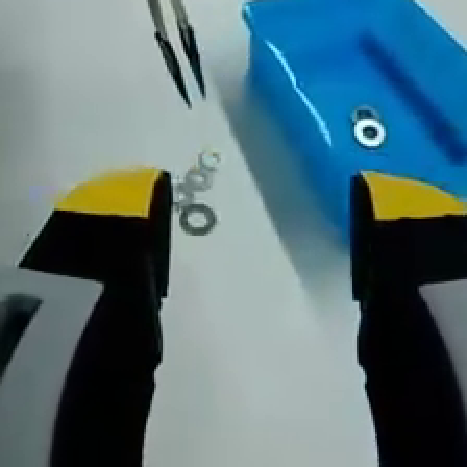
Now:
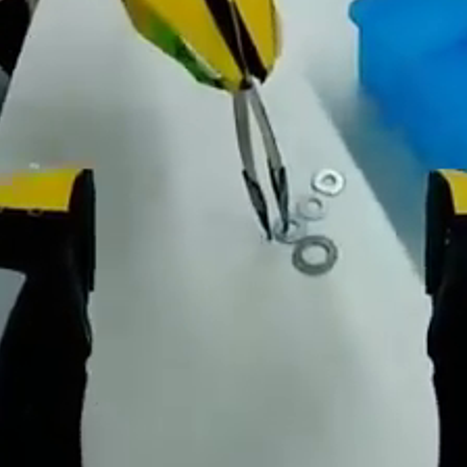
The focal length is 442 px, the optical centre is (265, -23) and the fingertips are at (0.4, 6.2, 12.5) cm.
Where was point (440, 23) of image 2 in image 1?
[330, 27]
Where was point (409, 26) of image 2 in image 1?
[300, 27]
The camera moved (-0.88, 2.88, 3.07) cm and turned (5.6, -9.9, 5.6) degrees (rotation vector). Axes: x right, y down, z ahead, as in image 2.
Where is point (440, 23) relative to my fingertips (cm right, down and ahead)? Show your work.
In image 1: (330, 27)
Lens distortion: too large to triangulate
Estimated depth ≈ 27.0 cm
Right of the camera ≈ 11.4 cm
Down from the camera ≈ 3.0 cm
Offset = (right, down, depth) - fingertips = (11.4, 3.0, 27.0) - (0.4, 6.2, 12.5) = (11.0, -3.2, 14.5) cm
Between the fingers? no
